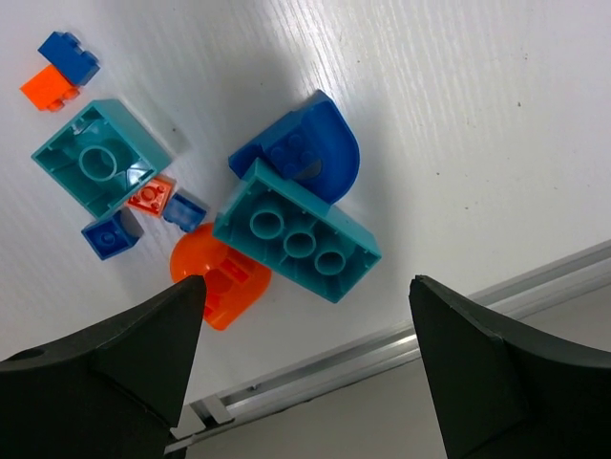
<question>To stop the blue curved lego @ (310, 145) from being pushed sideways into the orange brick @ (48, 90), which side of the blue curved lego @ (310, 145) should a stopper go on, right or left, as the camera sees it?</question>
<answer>Left</answer>
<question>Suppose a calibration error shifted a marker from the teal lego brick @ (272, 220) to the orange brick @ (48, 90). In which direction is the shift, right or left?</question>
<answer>Left</answer>
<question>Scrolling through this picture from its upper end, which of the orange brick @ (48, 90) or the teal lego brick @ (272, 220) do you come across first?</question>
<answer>The orange brick</answer>
